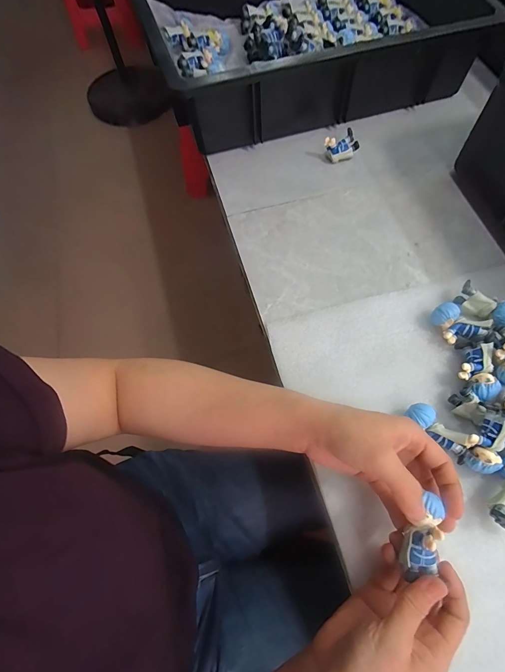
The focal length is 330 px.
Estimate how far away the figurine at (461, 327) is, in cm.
34.4
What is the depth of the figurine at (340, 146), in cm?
44.4
